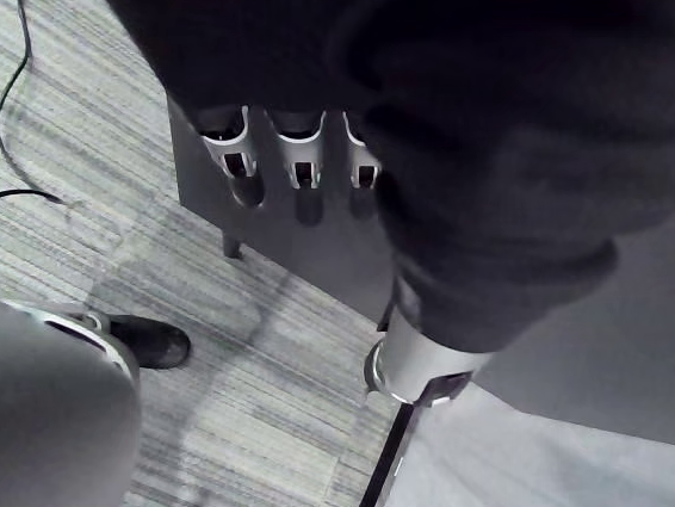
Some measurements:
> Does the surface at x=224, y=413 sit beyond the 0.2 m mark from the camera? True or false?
true
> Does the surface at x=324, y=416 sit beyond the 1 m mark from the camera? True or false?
false
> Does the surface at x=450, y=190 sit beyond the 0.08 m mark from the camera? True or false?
false
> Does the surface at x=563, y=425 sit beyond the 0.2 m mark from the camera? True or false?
true
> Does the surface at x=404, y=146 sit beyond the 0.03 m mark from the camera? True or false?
true
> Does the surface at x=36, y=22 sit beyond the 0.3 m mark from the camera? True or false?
true
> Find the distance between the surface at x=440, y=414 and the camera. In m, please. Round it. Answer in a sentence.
Its depth is about 0.60 m.
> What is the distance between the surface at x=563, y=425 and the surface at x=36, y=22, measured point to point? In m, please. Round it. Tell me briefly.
About 0.92 m.
